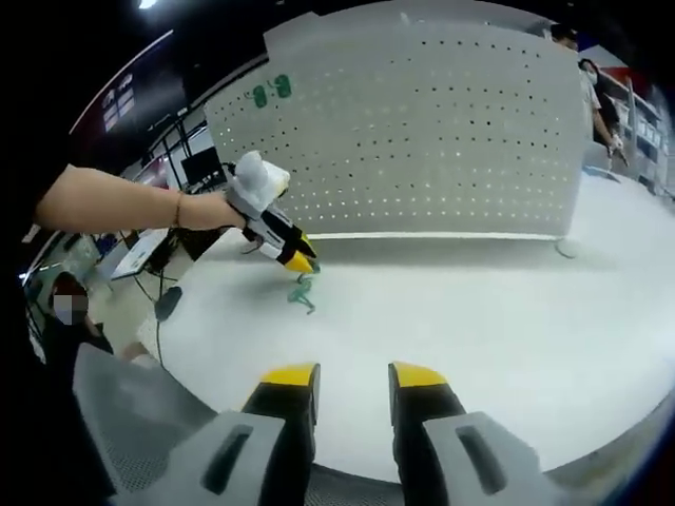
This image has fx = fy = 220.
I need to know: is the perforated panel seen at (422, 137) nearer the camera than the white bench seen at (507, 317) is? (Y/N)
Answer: N.
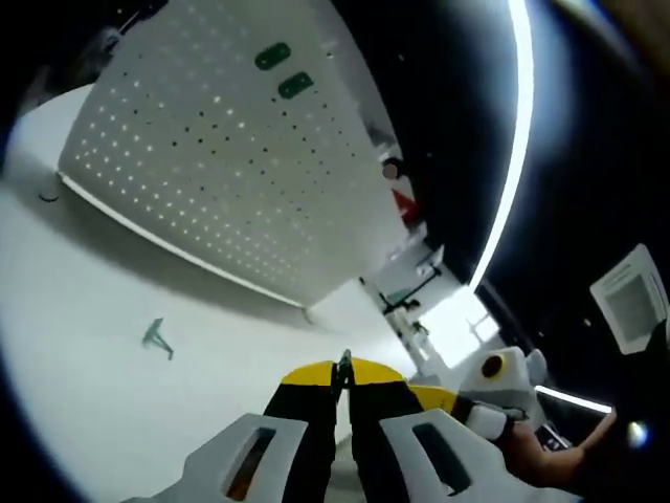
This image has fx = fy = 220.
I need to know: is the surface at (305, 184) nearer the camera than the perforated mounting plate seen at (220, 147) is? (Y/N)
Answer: N.
